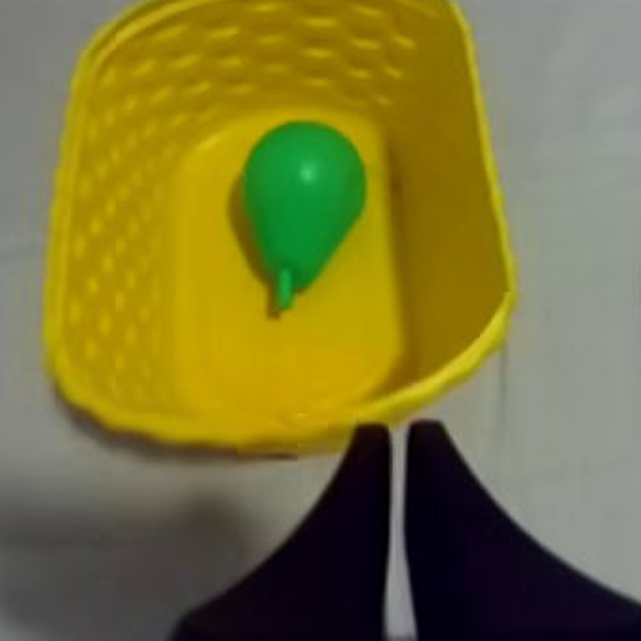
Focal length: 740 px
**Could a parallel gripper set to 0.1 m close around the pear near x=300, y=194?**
yes

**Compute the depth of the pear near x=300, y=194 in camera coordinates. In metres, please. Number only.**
0.356

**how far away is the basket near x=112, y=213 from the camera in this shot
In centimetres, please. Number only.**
34.8

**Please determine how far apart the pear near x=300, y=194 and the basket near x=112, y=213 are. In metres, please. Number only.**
0.096

